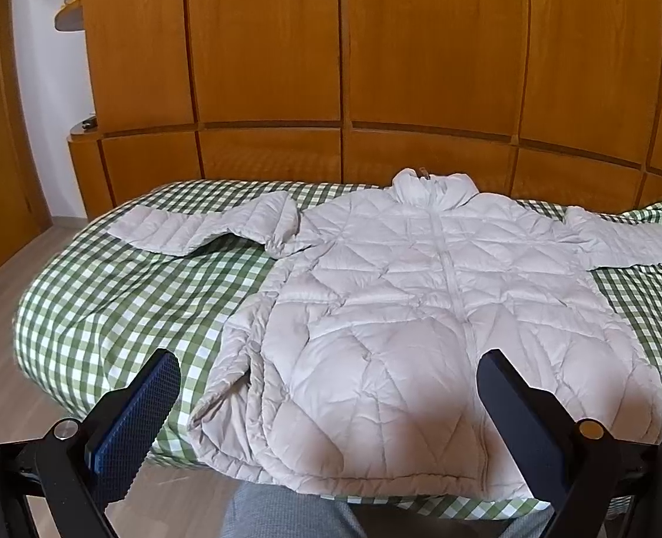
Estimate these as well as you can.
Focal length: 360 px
The surface at 96,274 is at a depth of 524 mm.
The surface at 104,184 is at a depth of 1021 mm.
The surface at 72,325 is at a depth of 438 mm.
The surface at 288,19 is at a depth of 662 mm.
The surface at 96,62 is at a depth of 773 mm.
